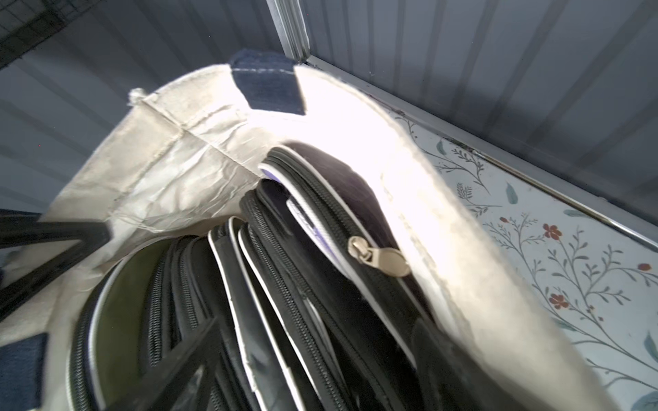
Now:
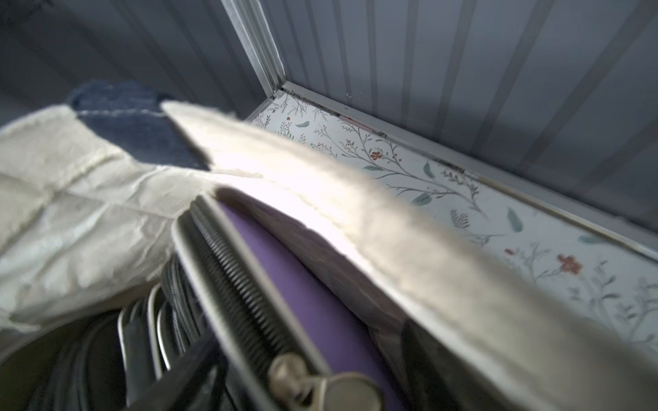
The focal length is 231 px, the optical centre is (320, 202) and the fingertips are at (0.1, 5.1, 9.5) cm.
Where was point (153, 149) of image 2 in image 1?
[271, 97]
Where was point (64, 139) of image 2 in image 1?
[205, 90]
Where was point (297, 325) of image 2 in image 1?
[359, 224]
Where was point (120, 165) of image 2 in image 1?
[228, 114]
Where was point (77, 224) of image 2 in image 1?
[188, 159]
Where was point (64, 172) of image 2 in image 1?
[194, 116]
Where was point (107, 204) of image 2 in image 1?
[207, 146]
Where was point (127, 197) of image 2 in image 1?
[221, 141]
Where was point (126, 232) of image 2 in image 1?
[213, 171]
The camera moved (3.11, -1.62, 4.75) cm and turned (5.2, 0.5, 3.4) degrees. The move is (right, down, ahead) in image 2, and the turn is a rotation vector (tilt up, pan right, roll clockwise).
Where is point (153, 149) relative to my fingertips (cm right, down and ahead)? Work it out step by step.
Match in image 1: (271, 97)
Lens distortion: small
Corrected for the turn = (271, 97) rotated by (-5.2, -0.5, -3.4) degrees = (265, 124)
Disparity in x = 265 - 153 = 112 px
Pixels from centre = 265 - 320 = -55 px
Depth = (focal length * move right - pixels from centre * move ahead) / disparity = (231 * 3.11 - (-55) * 4.75) / 112 = (718.41 - (-261.25)) / 112 = 979.66 / 112 = 8.7 cm
Right of the camera = (x - centre x) * depth / focal length = (153 - 320) * 8.7 / 231 = -6.3 cm
Down from the camera = (y - centre y) * depth / focal length = (149 - 202) * 8.7 / 231 = -2.0 cm
Offset = (right, down, depth) - fingertips = (-6.3, -2.0, 8.7) - (0.1, 5.1, 9.5) = (-6.4, -7.1, -0.8) cm
If I closed now, would that point be between the fingertips? no
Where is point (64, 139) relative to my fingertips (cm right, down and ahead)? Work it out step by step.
Match in image 1: (205, 90)
Lens distortion: small
Corrected for the turn = (205, 90) rotated by (-5.2, -0.5, -3.4) degrees = (201, 121)
Disparity in x = 201 - 64 = 137 px
Pixels from centre = 201 - 320 = -119 px
Depth = (focal length * move right - pixels from centre * move ahead) / disparity = (231 * 3.11 - (-119) * 4.75) / 137 = (718.41 - (-565.25)) / 137 = 1283.66 / 137 = 9.4 cm
Right of the camera ~ -10.4 cm
Down from the camera ~ -2.4 cm
Offset = (right, down, depth) - fingertips = (-10.4, -2.4, 9.4) - (0.1, 5.1, 9.5) = (-10.5, -7.5, -0.1) cm
If I closed now, would that point be between the fingertips? no
